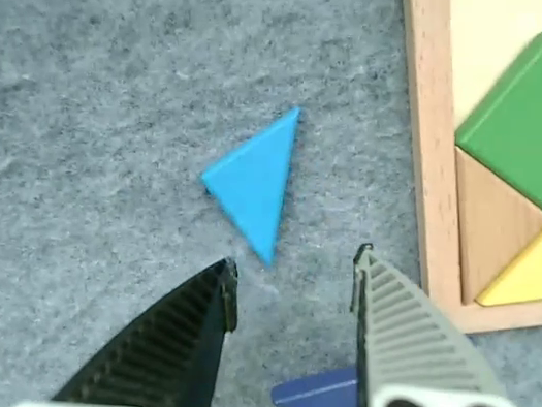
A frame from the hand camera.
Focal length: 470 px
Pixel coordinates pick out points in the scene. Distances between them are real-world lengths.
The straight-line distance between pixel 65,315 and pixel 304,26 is 0.119 m.
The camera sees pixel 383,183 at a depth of 0.140 m.
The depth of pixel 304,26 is 0.128 m.
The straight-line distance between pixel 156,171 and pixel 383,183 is 0.069 m.
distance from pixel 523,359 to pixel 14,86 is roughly 0.179 m
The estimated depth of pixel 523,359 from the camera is 0.154 m.
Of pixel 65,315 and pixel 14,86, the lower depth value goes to pixel 14,86.
